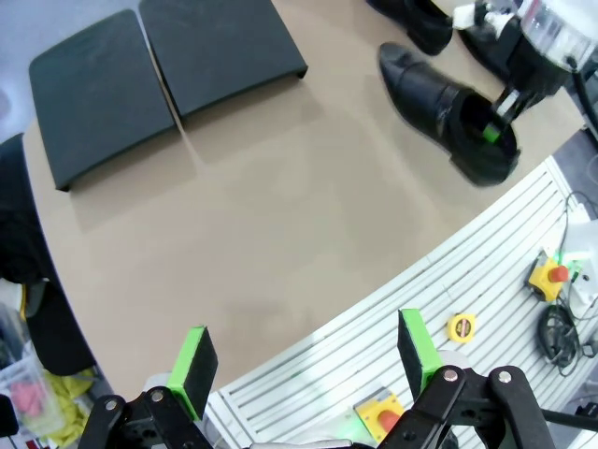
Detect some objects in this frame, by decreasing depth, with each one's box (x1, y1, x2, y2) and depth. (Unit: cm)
yellow cloth: [44, 369, 93, 446]; 107.5 cm
black chair: [0, 135, 95, 376]; 86.1 cm
yellow tape measure: [447, 314, 476, 343]; 62.4 cm

